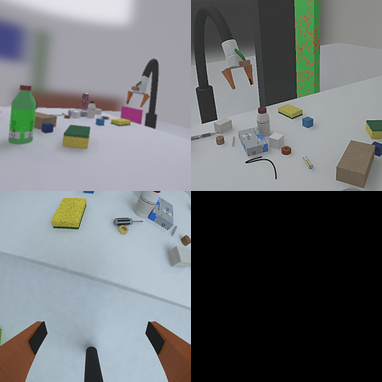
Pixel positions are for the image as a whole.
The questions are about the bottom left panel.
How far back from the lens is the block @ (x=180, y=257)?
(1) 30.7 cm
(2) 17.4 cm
(2)
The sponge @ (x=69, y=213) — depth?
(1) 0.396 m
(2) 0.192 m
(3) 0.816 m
(2)
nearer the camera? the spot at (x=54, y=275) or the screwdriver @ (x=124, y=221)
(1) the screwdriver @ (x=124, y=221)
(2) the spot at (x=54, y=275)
(1)
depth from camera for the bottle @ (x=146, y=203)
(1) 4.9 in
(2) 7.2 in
(2)
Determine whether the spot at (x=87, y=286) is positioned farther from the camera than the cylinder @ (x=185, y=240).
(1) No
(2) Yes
(2)
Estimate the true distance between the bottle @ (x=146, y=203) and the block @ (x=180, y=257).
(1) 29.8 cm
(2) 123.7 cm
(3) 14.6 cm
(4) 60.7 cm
(3)
